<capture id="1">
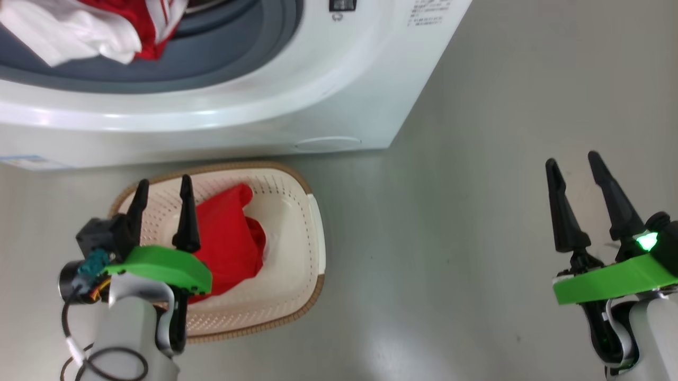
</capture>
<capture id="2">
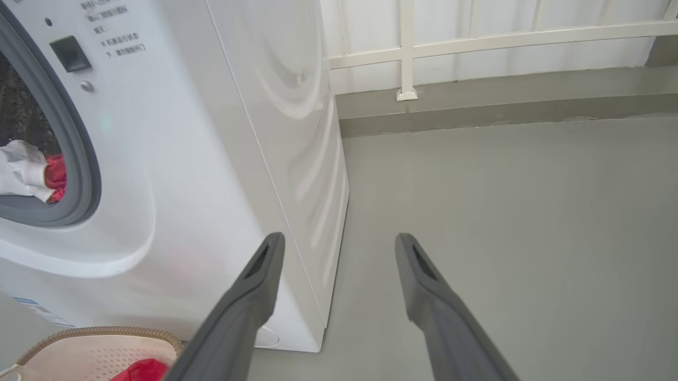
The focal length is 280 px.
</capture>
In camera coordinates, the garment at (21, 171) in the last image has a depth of 331 mm.
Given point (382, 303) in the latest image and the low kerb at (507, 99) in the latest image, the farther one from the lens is the low kerb at (507, 99) in the latest image.
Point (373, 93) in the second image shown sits 1099 mm from the camera.
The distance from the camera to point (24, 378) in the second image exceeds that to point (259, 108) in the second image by 98 mm.
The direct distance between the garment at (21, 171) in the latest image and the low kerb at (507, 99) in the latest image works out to 1142 mm.
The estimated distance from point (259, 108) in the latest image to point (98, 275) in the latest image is 330 mm.
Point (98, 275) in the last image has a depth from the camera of 356 mm.
